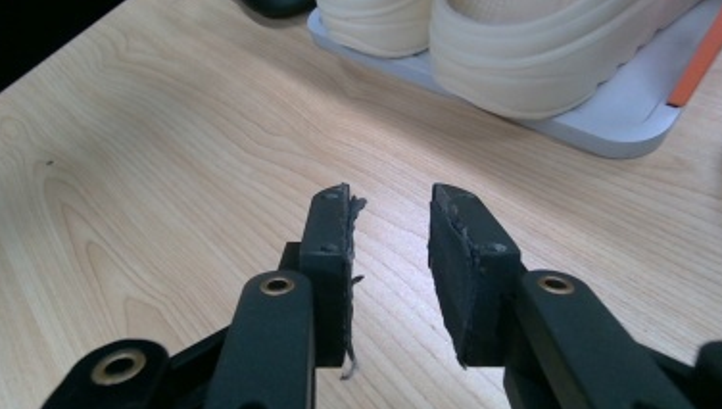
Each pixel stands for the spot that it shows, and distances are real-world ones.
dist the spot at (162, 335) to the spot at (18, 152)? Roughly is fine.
10 inches
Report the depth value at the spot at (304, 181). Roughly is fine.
9 inches
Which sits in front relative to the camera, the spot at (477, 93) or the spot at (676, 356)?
the spot at (676, 356)
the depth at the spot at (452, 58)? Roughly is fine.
8 inches
